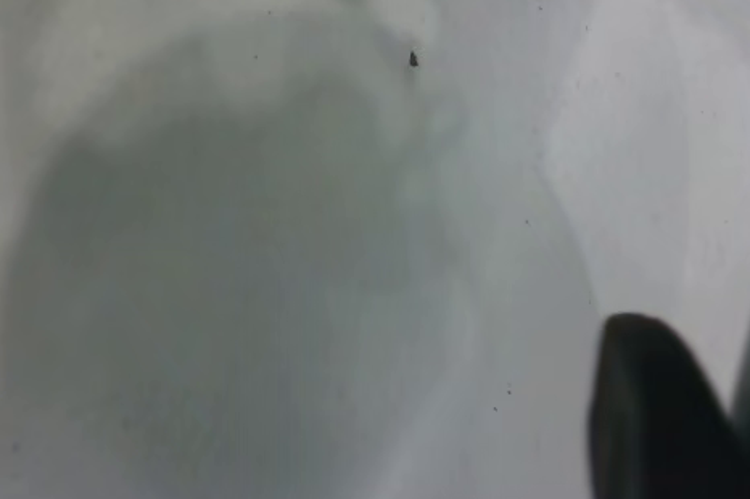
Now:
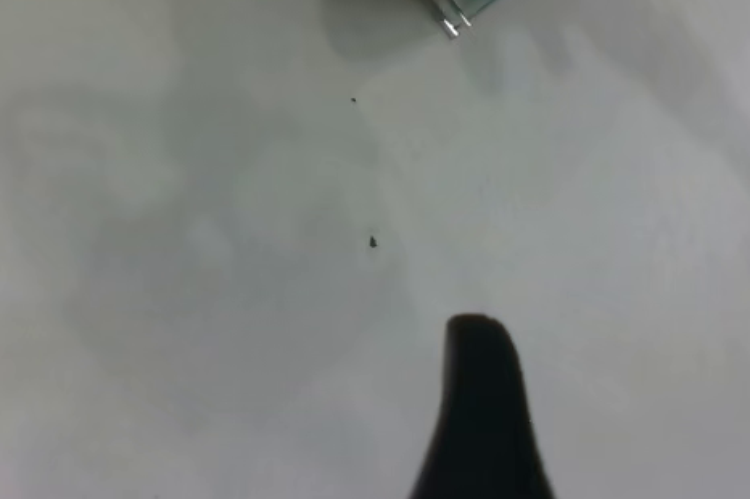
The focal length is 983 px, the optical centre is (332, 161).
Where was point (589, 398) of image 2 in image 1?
[652, 266]
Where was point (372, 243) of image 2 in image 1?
[412, 61]
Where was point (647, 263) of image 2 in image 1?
[711, 102]
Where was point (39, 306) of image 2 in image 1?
out of view
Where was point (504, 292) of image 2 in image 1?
[565, 132]
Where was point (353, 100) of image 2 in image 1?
out of view
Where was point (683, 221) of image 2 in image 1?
[745, 54]
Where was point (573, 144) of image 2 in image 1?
out of view
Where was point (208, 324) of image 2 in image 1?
[204, 163]
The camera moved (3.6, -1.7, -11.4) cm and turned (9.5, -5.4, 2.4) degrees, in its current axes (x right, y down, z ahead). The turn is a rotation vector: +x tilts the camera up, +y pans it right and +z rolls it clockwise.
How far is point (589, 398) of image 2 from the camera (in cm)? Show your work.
Same point in image 1: (652, 266)
Lens distortion: small
Without the rotation = (652, 266) rotated by (-9.5, 5.4, -2.4) degrees = (778, 426)
Disparity in x = 778 − 589 = 189 px
Pixels from centre = 778 − 332 = 446 px
Depth = (focal length × move right − pixels from centre × move ahead) / disparity = (983 × 3.6 − 446 × (-11.4)) / 189 = (3538.8 − (-5084.4)) / 189 = 8623.2 / 189 = 45.6 cm
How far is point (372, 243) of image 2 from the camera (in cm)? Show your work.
Same point in image 1: (412, 61)
Lens distortion: small
Without the rotation = (412, 61) rotated by (-9.5, 5.4, -2.4) degrees = (505, 219)
Disparity in x = 505 − 372 = 133 px
Pixels from centre = 505 − 332 = 173 px
Depth = (focal length × move right − pixels from centre × move ahead) / disparity = (983 × 3.6 − 173 × (-11.4)) / 133 = (3538.8 − (-1972.2)) / 133 = 5511 / 133 = 41.4 cm
